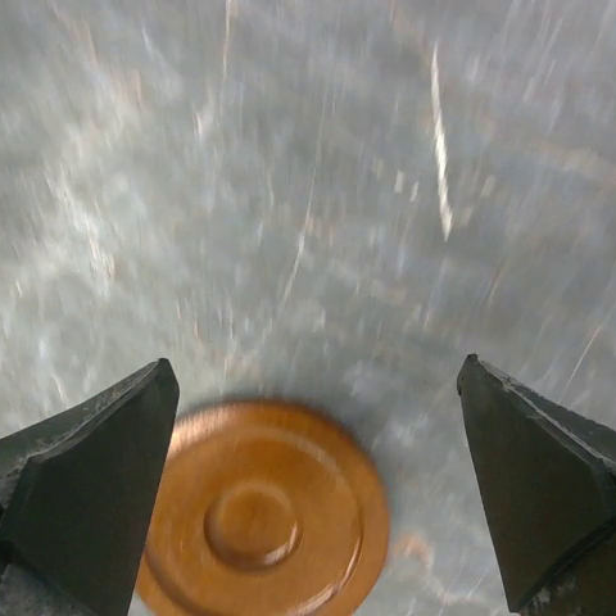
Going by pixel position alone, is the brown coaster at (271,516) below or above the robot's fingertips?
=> Below
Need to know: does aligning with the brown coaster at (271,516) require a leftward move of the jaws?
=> Yep
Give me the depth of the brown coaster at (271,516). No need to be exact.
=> Around 9 inches
